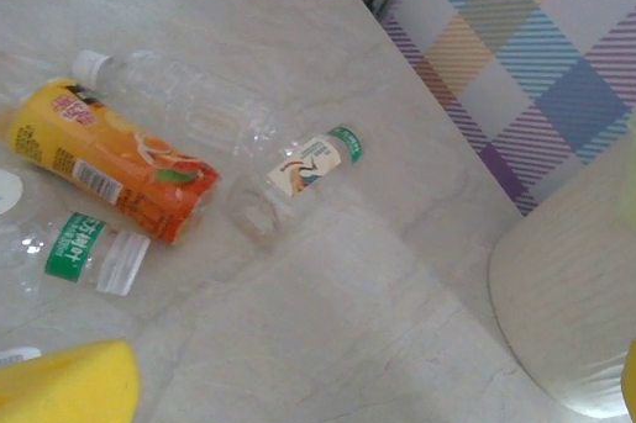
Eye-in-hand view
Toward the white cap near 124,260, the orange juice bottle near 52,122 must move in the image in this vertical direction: down.
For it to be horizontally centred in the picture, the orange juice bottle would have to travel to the right.
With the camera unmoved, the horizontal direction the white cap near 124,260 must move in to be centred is right.
